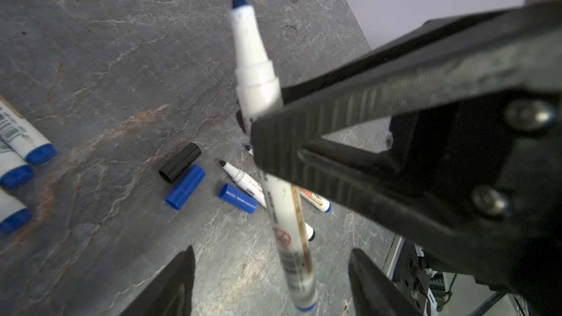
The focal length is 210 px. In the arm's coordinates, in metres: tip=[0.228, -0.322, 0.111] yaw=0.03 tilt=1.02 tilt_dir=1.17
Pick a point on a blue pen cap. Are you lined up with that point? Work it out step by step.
Blue pen cap: at (18, 175)
Spot straight below the gripper: (265, 265)
Gap right in the picture ≈ -0.109 m
Gap up in the picture ≈ 0.042 m
Picture right, in the arm's axes = (cos(yaw), sin(yaw)) = (cos(0.03), sin(0.03)) = (1.000, 0.030)
Picture up, in the arm's axes = (-sin(yaw), cos(yaw)) = (-0.030, 1.000)
Move = gap right · picture right + gap up · picture up = -0.109 · (1.000, 0.030) + 0.042 · (-0.030, 1.000) = (-0.110, 0.039) m
New position = tip + move = (0.228, -0.322) + (-0.110, 0.039) = (0.118, -0.283) m
Distance to move = √((-0.110)² + 0.039²) = 0.117 m
Lined up (within 0.02 m)? 0.117 ≥ 0.02, so no
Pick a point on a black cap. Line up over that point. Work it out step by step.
Black cap: at (182, 160)
Spot straight below the gripper: (265, 265)
Gap right in the picture ≈ -0.025 m
Gap up in the picture ≈ 0.067 m
Picture right, in the arm's axes = (cos(yaw), sin(yaw)) = (cos(0.03), sin(0.03)) = (1.000, 0.030)
Picture up, in the arm's axes = (-sin(yaw), cos(yaw)) = (-0.030, 1.000)
Move = gap right · picture right + gap up · picture up = -0.025 · (1.000, 0.030) + 0.067 · (-0.030, 1.000) = (-0.027, 0.066) m
New position = tip + move = (0.228, -0.322) + (-0.027, 0.066) = (0.201, -0.256) m
Distance to move = √((-0.027)² + 0.066²) = 0.071 m
Already lined up (within 0.02 m)? 0.071 ≥ 0.02, so no
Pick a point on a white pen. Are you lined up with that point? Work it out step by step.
White pen: at (259, 89)
Spot straight below the gripper: (265, 265)
Gap right in the picture ≈ -0.034 m
Gap up in the picture ≈ 0.046 m
Picture right, in the arm's axes = (cos(yaw), sin(yaw)) = (cos(0.03), sin(0.03)) = (1.000, 0.030)
Picture up, in the arm's axes = (-sin(yaw), cos(yaw)) = (-0.030, 1.000)
Move = gap right · picture right + gap up · picture up = -0.034 · (1.000, 0.030) + 0.046 · (-0.030, 1.000) = (-0.035, 0.045) m
New position = tip + move = (0.228, -0.322) + (-0.035, 0.045) = (0.193, -0.277) m
Distance to move = √((-0.035)² + 0.045²) = 0.057 m
Lined up (within 0.02 m)? 0.057 ≥ 0.02, so no
